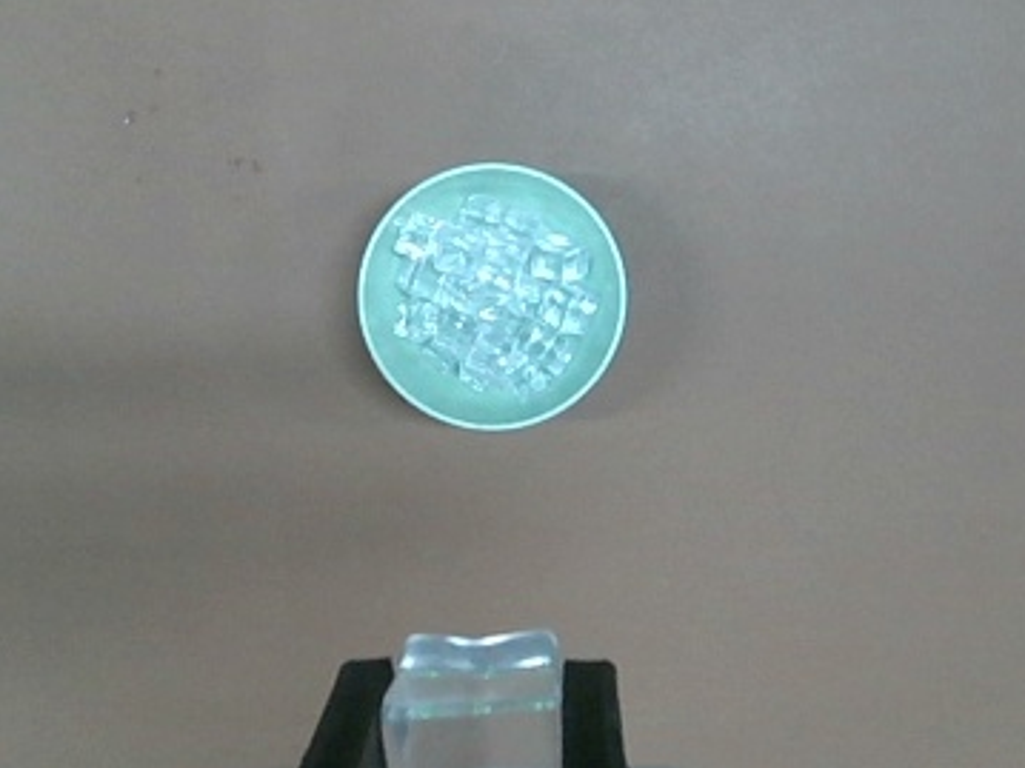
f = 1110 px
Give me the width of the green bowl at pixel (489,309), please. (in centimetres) 13.6 centimetres
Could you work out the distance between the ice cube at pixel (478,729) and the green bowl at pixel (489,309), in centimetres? 44.0 centimetres
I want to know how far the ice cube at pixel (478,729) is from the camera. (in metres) 0.143 metres
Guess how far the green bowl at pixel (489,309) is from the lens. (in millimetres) 579 millimetres
